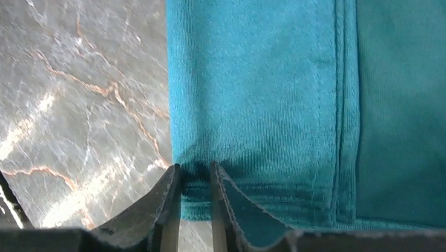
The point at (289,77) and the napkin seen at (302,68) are 0.6 cm apart.
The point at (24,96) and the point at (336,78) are 17.9 cm apart.
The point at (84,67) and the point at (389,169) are 15.7 cm apart.
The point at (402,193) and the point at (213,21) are 10.4 cm apart.
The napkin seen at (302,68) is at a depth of 13.2 cm.
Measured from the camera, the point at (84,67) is 17.4 cm away.
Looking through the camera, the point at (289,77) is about 13.4 cm away.
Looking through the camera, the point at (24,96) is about 19.1 cm away.
